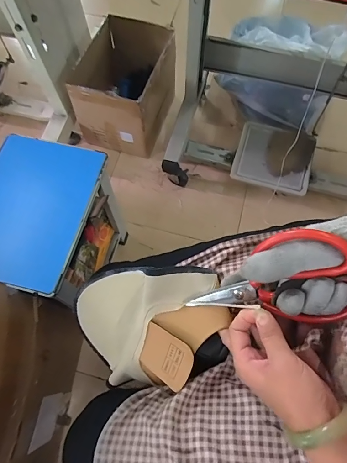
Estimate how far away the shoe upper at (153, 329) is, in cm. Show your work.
Opposite edges: (77, 319), (231, 319)
Actual size ≈ 20.2 cm
Size in the image = 231 - 77 = 154 px
Focal length ≈ 320 px
Depth = focal length · actual size / size in the image = 320 · 20.2 / 154 = 42.0 cm
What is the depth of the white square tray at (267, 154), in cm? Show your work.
Opposite edges: (236, 151), (311, 165)
Actual size ≈ 26.2 cm
Size in the image = √((311 - 236)² + (165 - 151)²) = 76 px
Depth = focal length · actual size / size in the image = 320 · 26.2 / 76 = 110.3 cm
